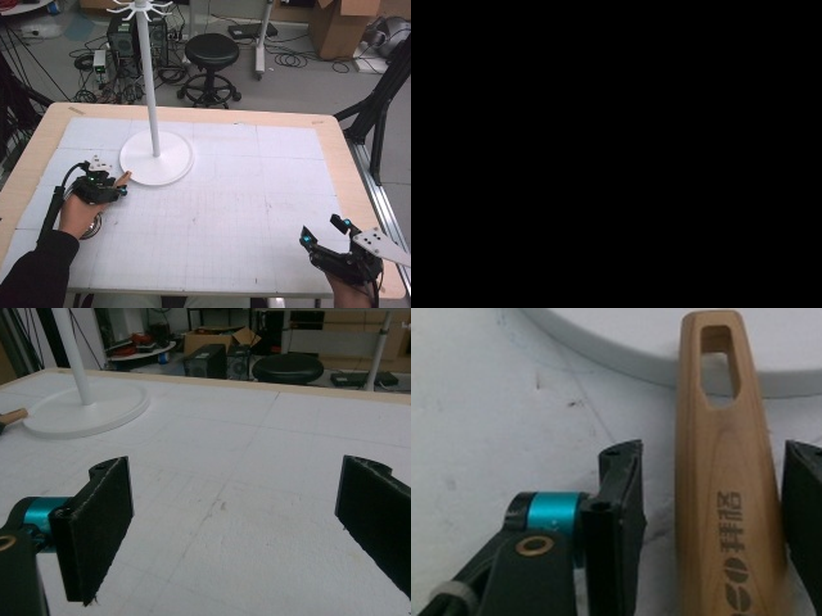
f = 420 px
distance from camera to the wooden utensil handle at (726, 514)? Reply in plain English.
The wooden utensil handle at (726, 514) sits 0.082 metres from the camera.

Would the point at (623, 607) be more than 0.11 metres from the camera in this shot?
No

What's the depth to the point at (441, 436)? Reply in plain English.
The camera is separated from the point at (441, 436) by 0.128 metres.

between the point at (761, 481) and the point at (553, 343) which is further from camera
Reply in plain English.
As for the point at (761, 481) and the point at (553, 343), the farther away is the point at (553, 343).

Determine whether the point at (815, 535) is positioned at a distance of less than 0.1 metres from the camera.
Yes

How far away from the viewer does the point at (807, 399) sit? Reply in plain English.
Relative to the camera, the point at (807, 399) sits at a depth of 0.116 metres.

